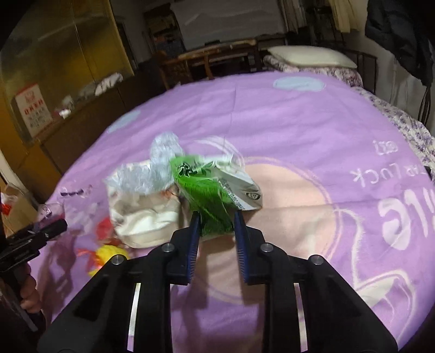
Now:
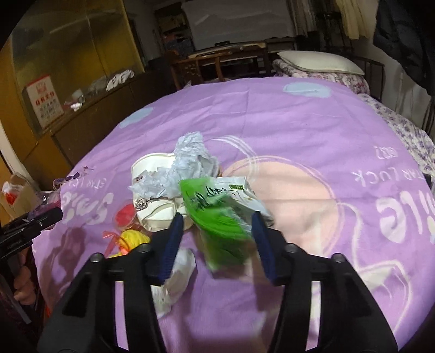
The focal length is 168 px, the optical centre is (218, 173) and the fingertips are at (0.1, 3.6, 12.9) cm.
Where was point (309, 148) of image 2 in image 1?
[301, 146]
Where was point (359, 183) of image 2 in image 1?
[359, 183]
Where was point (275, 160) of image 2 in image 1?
[263, 162]
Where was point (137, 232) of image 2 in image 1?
[114, 248]
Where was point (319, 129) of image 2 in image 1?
[312, 125]
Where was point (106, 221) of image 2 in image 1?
[91, 233]
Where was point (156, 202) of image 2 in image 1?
[133, 215]
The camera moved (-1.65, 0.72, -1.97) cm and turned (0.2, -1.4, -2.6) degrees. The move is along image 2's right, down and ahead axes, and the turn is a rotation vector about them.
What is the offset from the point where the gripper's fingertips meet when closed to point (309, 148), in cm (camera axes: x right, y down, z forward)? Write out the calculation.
In image 1: (301, 146)
Lens distortion: too large to triangulate
Estimated depth ≈ 21.7 cm
Right of the camera ≈ 13.3 cm
Down from the camera ≈ -3.7 cm
From the fingertips = (right, down, depth) - fingertips = (13.3, -3.7, 21.7) - (0.1, 3.6, 12.9) = (13.2, -7.3, 8.8) cm
Between the fingers? no
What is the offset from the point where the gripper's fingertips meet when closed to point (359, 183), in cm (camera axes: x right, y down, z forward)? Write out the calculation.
In image 1: (359, 183)
Lens distortion: too large to triangulate
Estimated depth ≈ 15.3 cm
Right of the camera ≈ 17.6 cm
Down from the camera ≈ 1.2 cm
From the fingertips = (right, down, depth) - fingertips = (17.6, 1.2, 15.3) - (0.1, 3.6, 12.9) = (17.5, -2.4, 2.4) cm
Between the fingers? no
